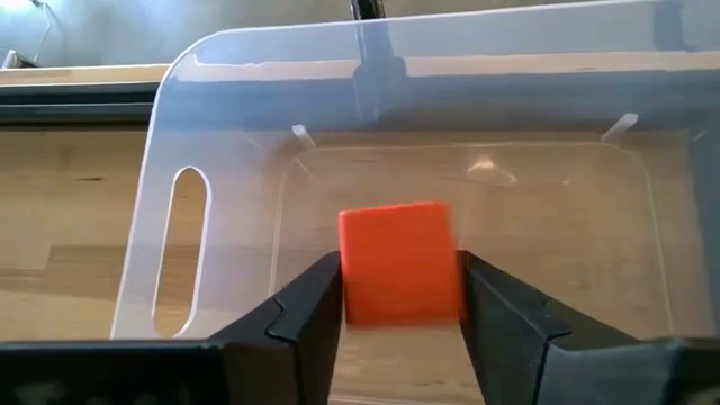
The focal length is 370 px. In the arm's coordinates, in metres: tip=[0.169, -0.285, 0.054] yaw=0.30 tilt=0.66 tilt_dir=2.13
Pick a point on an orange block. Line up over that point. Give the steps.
Orange block: pixel (398, 246)
Spot straight below the gripper: (402, 264)
Gap right in the image ≈ 0.001 m
Gap up in the image ≈ 0.003 m
Image right, in the arm's axes = (cos(yaw), sin(yaw)) = (cos(0.30), sin(0.30)) = (0.955, 0.296)
Image up, in the arm's axes = (-sin(yaw), cos(yaw)) = (-0.296, 0.955)
Move = gap right × image right + gap up × image up = 0.001 × (0.955, 0.296) + 0.003 × (-0.296, 0.955) = (0.000, 0.003) m
New position = tip + move = (0.169, -0.285) + (0.000, 0.003) = (0.169, -0.282) m
Distance to move = √(0.000² + 0.003²) = 0.003 m
Lined up already (within 0.02 m)? 0.003 < 0.02, so yes
